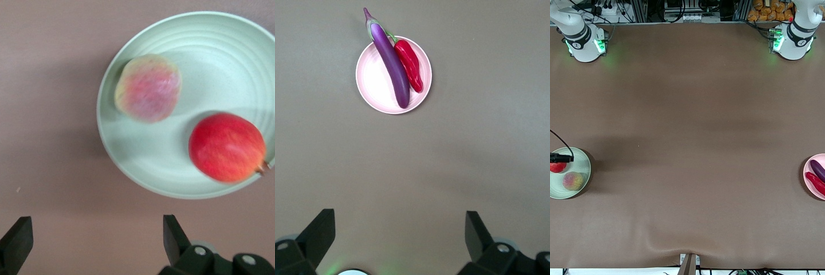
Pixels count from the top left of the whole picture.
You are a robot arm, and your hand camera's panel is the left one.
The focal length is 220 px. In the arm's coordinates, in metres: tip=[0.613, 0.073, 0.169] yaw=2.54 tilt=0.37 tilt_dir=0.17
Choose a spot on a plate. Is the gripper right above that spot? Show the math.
Plate: pixel (203, 46)
Spot straight below the gripper: (134, 139)
Error right in the picture ≈ 0.075 m
Error up in the picture ≈ 0.120 m
Picture right, in the arm's axes = (cos(yaw), sin(yaw)) = (cos(2.54), sin(2.54)) = (-0.824, 0.566)
Picture up, in the arm's axes = (-sin(yaw), cos(yaw)) = (-0.566, -0.824)
Move = error right × picture right + error up × picture up = 0.075 × (-0.824, 0.566) + 0.120 × (-0.566, -0.824) = (-0.130, -0.056) m
Target = tip + move = (0.613, 0.073) + (-0.130, -0.056) = (0.483, 0.017) m
Length of the move = √((-0.130)² + (-0.056)²) = 0.142 m
Lined up (within 0.02 m)? 0.142 ≥ 0.02, so no
